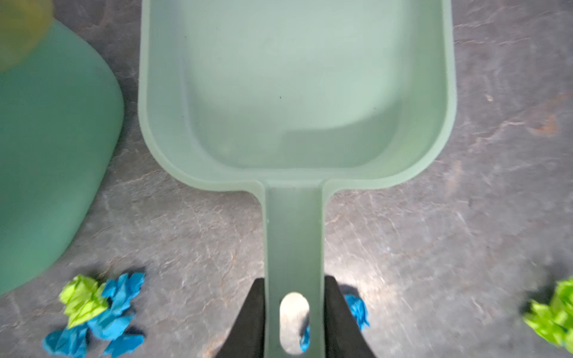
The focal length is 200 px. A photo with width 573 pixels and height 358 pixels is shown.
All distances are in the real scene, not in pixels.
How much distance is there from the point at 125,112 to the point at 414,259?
0.253 m

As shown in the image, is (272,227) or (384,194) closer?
(272,227)

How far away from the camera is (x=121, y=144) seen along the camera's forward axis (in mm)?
159

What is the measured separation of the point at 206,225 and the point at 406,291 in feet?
0.550

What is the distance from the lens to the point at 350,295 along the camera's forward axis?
0.160m

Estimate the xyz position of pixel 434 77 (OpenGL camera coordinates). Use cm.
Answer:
(7.0, 4.5, -9.8)

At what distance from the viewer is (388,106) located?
0.117 m

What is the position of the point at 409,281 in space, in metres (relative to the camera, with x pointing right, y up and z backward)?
(0.096, -0.079, -0.161)

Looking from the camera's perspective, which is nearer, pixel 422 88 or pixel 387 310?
pixel 422 88

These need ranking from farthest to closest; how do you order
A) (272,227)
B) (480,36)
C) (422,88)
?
(480,36) > (422,88) > (272,227)

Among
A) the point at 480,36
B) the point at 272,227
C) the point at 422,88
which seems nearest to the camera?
the point at 272,227

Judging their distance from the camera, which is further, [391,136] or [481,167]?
[481,167]

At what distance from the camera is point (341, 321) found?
6.6cm

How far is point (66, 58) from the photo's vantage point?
0.109 m

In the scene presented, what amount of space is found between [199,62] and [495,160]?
0.222m

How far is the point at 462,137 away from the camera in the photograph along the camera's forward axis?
0.509 feet

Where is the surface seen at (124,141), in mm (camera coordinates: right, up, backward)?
(-131, 26, -159)

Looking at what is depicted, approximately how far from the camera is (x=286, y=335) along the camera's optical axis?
16.5cm

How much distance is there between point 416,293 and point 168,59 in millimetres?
229

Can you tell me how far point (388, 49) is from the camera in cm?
11.5

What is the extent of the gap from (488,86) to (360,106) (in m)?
0.117

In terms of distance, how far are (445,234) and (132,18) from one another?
28.9 centimetres

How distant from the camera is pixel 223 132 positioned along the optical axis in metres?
0.122
